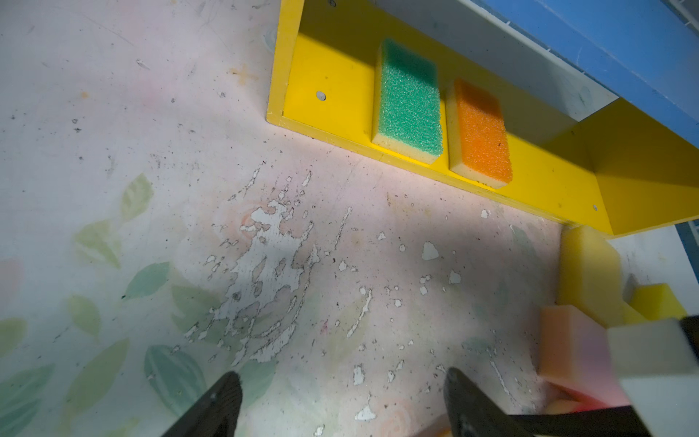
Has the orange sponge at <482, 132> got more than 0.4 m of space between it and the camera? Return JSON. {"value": false}
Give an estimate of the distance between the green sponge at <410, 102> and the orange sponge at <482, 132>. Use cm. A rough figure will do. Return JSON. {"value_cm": 10}
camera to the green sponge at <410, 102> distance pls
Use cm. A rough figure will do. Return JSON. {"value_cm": 24}
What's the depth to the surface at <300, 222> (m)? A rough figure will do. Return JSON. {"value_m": 0.20}
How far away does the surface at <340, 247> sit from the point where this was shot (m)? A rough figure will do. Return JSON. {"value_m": 0.21}
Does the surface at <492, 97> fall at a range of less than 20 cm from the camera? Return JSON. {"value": false}
